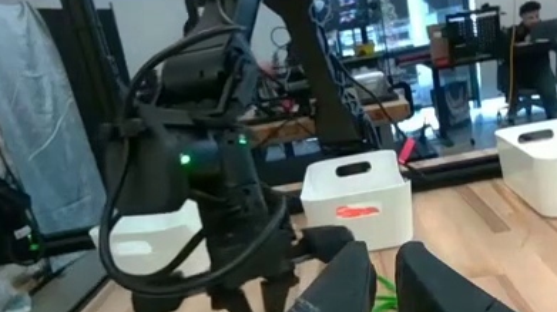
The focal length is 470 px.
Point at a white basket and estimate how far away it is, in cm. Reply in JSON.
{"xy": [355, 195], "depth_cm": 54.3}
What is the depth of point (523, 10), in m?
3.553
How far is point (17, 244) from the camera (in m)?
0.685
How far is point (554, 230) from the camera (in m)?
0.550
